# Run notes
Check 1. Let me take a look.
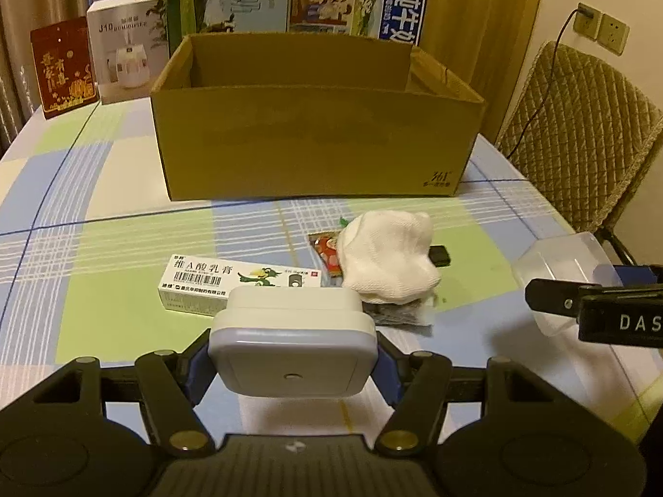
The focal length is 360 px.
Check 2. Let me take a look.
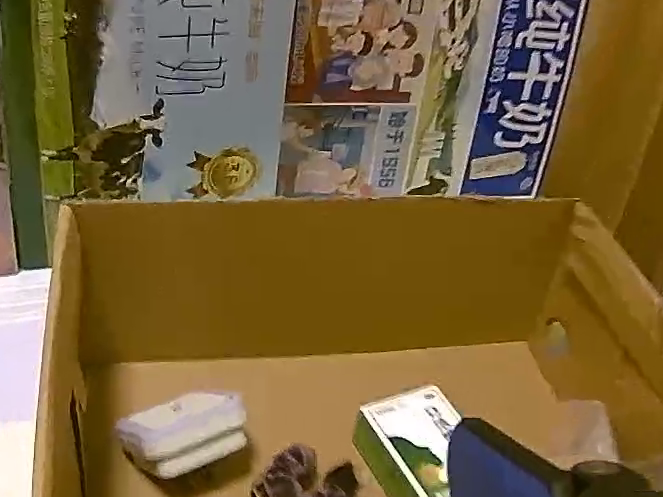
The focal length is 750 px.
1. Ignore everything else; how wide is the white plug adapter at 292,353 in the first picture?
57 millimetres
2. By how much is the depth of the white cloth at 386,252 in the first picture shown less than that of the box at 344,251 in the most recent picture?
187 millimetres
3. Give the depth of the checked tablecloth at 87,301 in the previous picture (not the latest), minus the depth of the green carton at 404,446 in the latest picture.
-133 millimetres
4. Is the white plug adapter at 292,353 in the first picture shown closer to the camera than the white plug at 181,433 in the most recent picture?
yes
